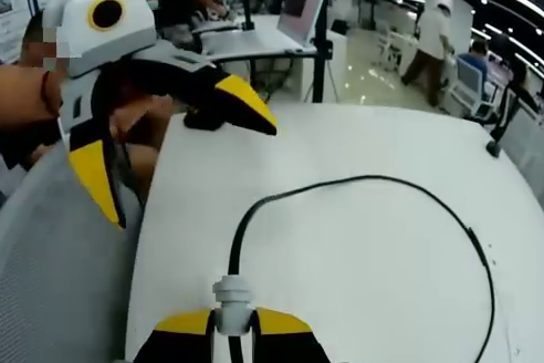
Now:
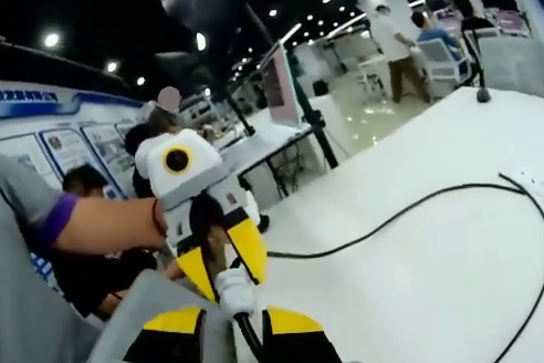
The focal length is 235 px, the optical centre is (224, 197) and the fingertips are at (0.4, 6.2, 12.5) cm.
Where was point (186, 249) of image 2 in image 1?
[83, 140]
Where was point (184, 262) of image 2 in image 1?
[77, 158]
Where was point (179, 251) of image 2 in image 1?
[73, 141]
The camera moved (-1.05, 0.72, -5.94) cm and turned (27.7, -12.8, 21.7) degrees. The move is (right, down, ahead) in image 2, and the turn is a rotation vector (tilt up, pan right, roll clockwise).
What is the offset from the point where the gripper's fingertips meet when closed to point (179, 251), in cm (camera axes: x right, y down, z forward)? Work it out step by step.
Same point in image 1: (73, 141)
Lens distortion: too large to triangulate
Depth ≈ 20.4 cm
Right of the camera ≈ -4.1 cm
Down from the camera ≈ 4.8 cm
From the fingertips = (right, down, depth) - fingertips = (-4.1, 4.8, 20.4) - (0.4, 6.2, 12.5) = (-4.5, -1.4, 7.9) cm
If I closed now, would that point be between the fingertips? no
